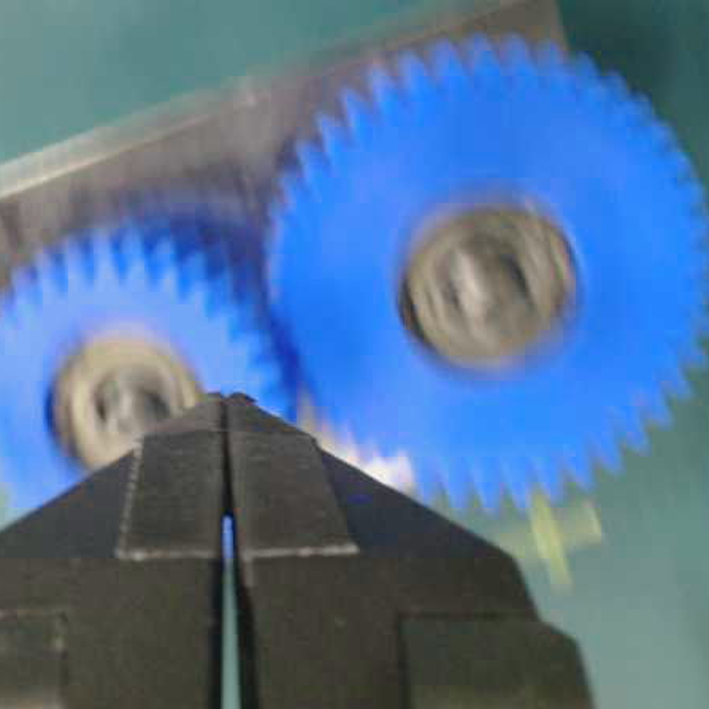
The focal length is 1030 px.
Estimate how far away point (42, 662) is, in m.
0.077
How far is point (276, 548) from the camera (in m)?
0.098
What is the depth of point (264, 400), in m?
0.197
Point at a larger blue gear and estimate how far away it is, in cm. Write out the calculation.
Pixel: (511, 122)
Endpoints: (352, 439), (637, 97)
Apparent size = sqrt((637 - 352)**2 + (439 - 97)**2) = 445 px
Real size ~ 8.0 cm
Depth = focal length * real size / apparent size = 1030 * 8.0 / 445 = 18.5 cm
